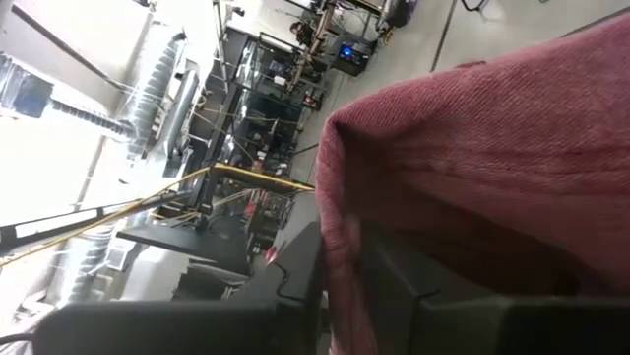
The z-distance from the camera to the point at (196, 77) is 519cm.
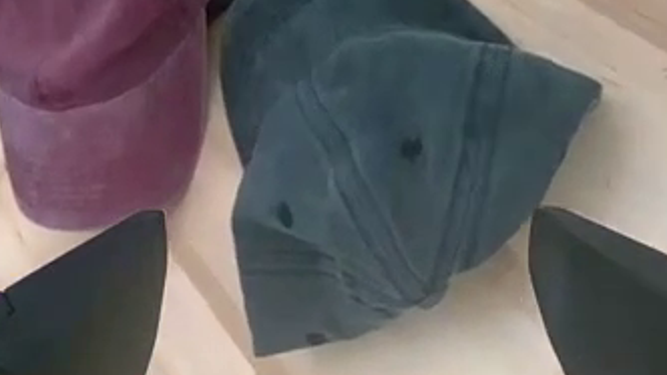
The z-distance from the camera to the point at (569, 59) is 31cm.
